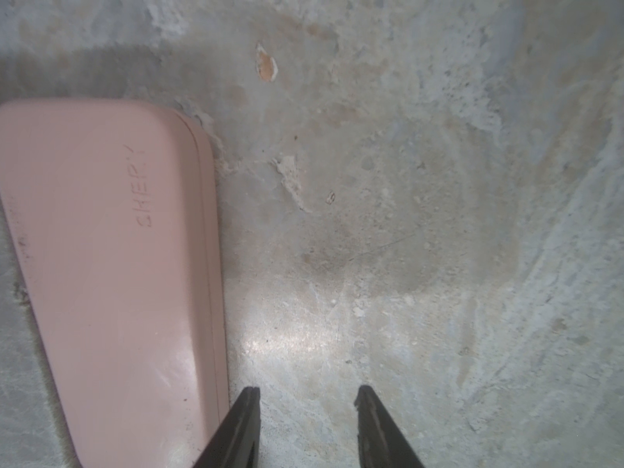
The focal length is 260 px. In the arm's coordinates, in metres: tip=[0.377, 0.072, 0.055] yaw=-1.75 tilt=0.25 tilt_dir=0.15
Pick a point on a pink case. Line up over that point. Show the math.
Pink case: at (103, 168)
Going straight down, the gripper lands at: (315, 333)
Error right in the image ~ -0.072 m
Error up in the image ~ 0.074 m
Image right, in the arm's axes = (cos(yaw), sin(yaw)) = (cos(-1.75), sin(-1.75)) = (-0.178, -0.984)
Image up, in the arm's axes = (-sin(yaw), cos(yaw)) = (0.984, -0.178)
Move = error right * image right + error up * image up = -0.072 * (-0.178, -0.984) + 0.074 * (0.984, -0.178) = (0.086, 0.058) m
Goal = tip + move = (0.377, 0.072) + (0.086, 0.058) = (0.463, 0.130) m
Distance to move = sqrt(0.086**2 + 0.058**2) = 0.104 m
Lined up before moving (within 0.02 m)? 0.104 >= 0.02, so no
